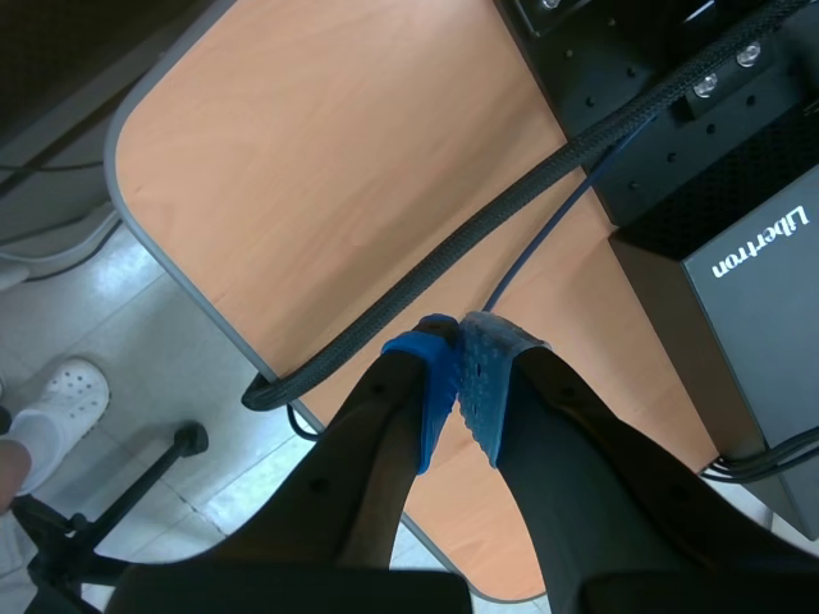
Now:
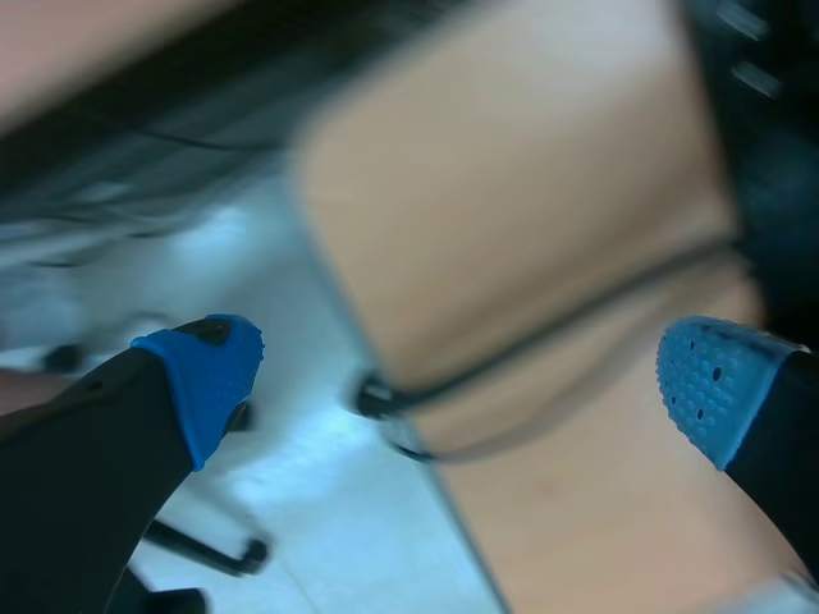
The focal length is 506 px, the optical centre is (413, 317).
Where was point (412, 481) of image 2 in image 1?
hidden
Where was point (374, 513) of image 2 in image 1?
hidden
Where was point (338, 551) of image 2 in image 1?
hidden
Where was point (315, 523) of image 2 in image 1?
hidden
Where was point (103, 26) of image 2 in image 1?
out of view
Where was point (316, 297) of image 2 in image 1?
hidden
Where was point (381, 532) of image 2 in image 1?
hidden
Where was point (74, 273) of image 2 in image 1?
out of view
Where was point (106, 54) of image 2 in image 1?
out of view
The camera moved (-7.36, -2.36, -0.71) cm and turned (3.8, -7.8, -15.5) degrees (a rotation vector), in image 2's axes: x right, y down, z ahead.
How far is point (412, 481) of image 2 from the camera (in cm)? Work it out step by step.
Same point in image 1: hidden, so can't triangulate
Depth by eye ≈ 103.2 cm
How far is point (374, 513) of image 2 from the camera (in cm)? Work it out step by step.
Same point in image 1: hidden, so can't triangulate
Depth by eye ≈ 105.4 cm
